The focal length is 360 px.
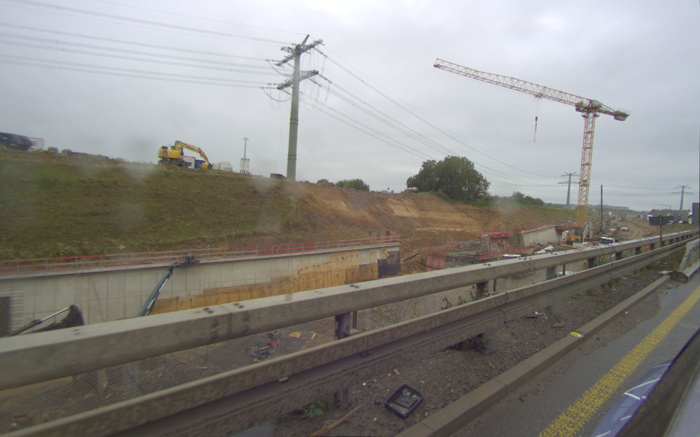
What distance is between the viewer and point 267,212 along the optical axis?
165ft

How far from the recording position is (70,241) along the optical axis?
33742mm

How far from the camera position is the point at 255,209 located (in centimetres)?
4963

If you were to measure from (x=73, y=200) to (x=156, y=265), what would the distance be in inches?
516

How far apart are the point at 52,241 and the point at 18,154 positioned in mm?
18310

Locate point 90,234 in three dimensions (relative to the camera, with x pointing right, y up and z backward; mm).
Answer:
(-24927, -1901, -35467)

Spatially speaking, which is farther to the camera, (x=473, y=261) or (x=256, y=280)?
(x=473, y=261)

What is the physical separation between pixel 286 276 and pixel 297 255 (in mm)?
2850

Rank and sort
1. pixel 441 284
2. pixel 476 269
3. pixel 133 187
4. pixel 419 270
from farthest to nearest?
pixel 419 270, pixel 476 269, pixel 441 284, pixel 133 187

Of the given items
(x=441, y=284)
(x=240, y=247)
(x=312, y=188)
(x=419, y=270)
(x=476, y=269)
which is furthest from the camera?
(x=312, y=188)

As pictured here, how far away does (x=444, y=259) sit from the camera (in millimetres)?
61537

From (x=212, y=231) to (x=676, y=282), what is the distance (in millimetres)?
41393

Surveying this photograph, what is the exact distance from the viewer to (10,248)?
3042 cm

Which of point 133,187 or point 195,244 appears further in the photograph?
point 133,187

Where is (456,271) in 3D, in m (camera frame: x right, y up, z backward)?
(19.59, -9.63, -63.63)

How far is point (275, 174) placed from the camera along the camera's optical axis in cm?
6481

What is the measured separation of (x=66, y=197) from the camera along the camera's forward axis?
124ft

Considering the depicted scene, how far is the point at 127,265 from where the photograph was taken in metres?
32.3

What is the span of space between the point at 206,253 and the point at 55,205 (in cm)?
1581

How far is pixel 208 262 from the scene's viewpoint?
37.0 m

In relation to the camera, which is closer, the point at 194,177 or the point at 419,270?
the point at 194,177

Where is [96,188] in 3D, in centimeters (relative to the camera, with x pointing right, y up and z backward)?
(-2789, 277, -4052)

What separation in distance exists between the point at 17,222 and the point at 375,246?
39.8m
